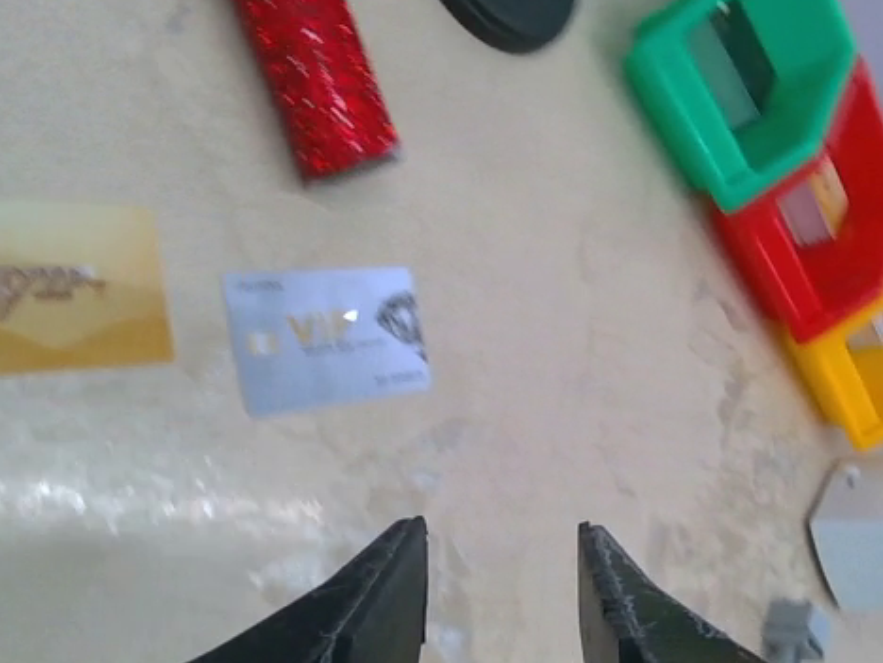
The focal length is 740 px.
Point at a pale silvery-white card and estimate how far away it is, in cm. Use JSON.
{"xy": [321, 339], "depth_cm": 29.2}
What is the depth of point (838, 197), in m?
0.594
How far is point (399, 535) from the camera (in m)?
0.132
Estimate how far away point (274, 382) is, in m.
0.276
